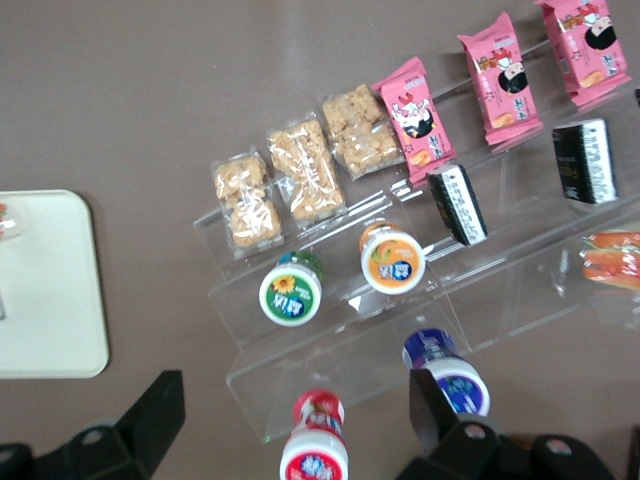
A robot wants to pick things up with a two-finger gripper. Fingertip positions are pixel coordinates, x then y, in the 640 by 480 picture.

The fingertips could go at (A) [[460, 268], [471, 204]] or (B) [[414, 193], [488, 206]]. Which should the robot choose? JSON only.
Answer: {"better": "B", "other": "finger_hits_object"}

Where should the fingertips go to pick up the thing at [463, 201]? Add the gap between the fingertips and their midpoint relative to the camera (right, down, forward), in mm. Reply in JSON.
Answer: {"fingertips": [[429, 214], [478, 193]], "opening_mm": 52, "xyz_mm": [127, -36, 379]}

